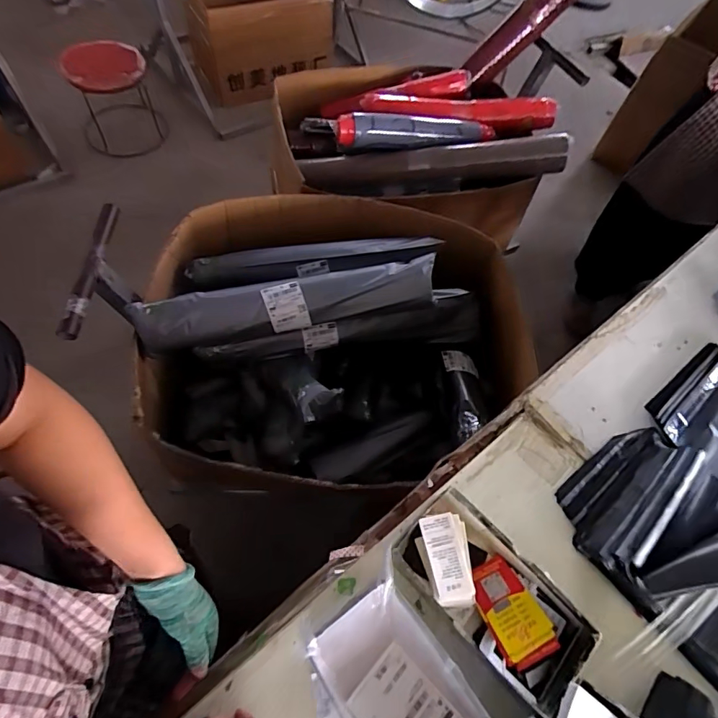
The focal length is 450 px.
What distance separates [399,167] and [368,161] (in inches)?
3.48

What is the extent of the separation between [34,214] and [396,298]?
124.8 centimetres

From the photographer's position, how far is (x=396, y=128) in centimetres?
120.9

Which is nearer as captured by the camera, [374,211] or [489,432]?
[489,432]

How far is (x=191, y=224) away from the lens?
3.158ft

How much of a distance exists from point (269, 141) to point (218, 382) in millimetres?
1221

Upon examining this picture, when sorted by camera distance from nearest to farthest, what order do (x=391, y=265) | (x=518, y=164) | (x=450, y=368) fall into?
(x=391, y=265) < (x=450, y=368) < (x=518, y=164)

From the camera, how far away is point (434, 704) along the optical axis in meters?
0.473

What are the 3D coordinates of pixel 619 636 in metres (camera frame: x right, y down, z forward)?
(0.306, 0.325, 0.529)

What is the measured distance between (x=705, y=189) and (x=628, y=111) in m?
1.109

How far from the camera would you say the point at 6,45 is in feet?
4.967

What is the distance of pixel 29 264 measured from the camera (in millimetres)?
1423

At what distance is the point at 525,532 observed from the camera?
57.8 cm

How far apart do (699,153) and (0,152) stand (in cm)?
195.6

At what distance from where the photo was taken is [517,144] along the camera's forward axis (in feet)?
3.990

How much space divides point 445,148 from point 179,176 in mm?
1032

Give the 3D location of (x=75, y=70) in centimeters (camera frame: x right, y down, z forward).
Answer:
(-94.3, -96.0, 149.6)

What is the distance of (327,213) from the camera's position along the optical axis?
111.5 centimetres

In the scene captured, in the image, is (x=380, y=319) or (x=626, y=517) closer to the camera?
(x=626, y=517)

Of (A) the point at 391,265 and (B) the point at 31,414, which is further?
(A) the point at 391,265

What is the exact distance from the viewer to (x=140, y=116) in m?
1.716

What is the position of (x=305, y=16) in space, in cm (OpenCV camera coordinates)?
(-20.4, -130.0, 171.1)

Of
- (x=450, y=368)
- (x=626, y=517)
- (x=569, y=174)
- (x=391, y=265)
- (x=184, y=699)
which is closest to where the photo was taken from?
(x=184, y=699)
